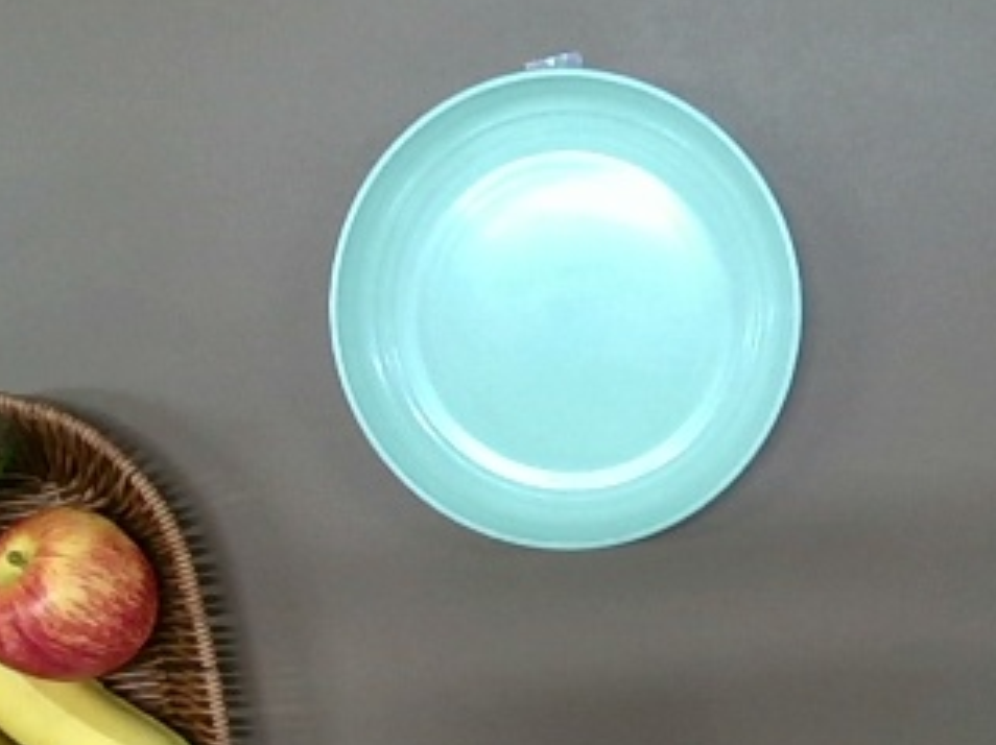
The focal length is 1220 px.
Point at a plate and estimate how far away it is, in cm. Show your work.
Position in the image: (562, 277)
Edges: (565, 70), (565, 549)
Size in pixels = 549 - 70 = 479 px
True size ≈ 19.9 cm
Depth = focal length * true size / size in pixels = 1220 * 19.9 / 479 = 50.7 cm
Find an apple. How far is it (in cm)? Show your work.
Position in the image: (61, 590)
Edges: (61, 508), (61, 677)
Size in pixels = 677 - 508 = 169 px
True size ≈ 7.2 cm
Depth = focal length * true size / size in pixels = 1220 * 7.2 / 169 = 52.0 cm
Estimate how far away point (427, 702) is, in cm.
56.9
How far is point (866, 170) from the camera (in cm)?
50.5
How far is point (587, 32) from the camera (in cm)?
50.8
